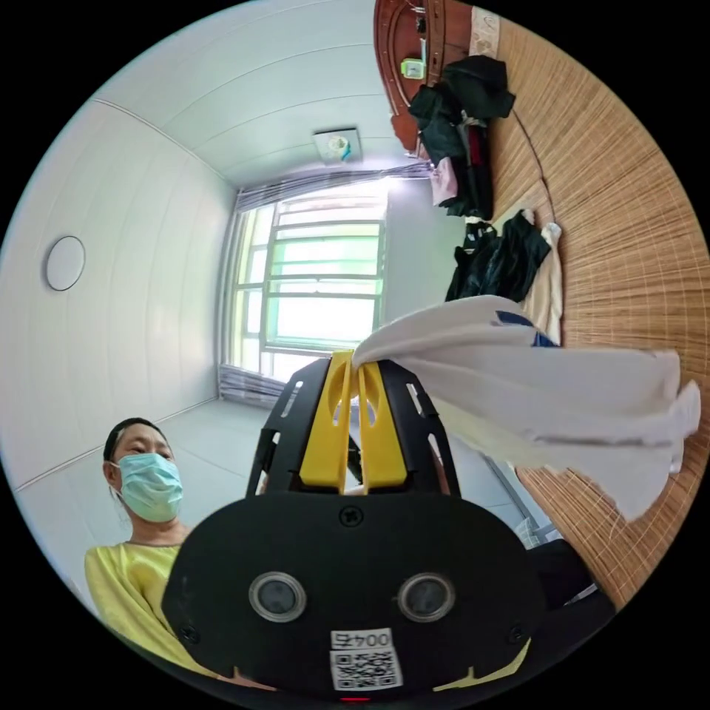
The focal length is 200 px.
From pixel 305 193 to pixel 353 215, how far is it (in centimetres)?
60.8

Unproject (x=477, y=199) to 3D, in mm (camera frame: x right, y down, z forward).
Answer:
(636, -845, 775)

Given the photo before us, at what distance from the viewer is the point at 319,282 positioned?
2.06 m

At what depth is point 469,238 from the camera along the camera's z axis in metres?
0.97

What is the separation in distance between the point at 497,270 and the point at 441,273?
1213mm

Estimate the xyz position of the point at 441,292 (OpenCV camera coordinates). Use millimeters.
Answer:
(792, -625, 1764)

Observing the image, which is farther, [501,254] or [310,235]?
[310,235]

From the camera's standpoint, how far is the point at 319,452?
2.63 inches

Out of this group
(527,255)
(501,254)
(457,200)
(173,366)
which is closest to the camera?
(527,255)

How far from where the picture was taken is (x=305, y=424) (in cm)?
7.5

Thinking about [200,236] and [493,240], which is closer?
[493,240]

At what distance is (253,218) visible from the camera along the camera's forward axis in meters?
2.06

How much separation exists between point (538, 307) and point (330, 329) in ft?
6.16

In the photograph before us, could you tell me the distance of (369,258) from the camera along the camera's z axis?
194.3 centimetres

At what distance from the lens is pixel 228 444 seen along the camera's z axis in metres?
1.37

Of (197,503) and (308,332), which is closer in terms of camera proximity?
(197,503)

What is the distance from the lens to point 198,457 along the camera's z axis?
1.10 meters

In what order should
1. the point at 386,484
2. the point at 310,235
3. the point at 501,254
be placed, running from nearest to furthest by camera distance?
the point at 386,484 → the point at 501,254 → the point at 310,235

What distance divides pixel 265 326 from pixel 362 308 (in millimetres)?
1114

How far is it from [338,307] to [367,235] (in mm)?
822

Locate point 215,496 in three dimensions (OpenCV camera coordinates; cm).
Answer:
(-79.8, 77.2, 83.9)

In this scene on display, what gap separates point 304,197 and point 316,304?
1.30 metres

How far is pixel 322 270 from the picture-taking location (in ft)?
6.69
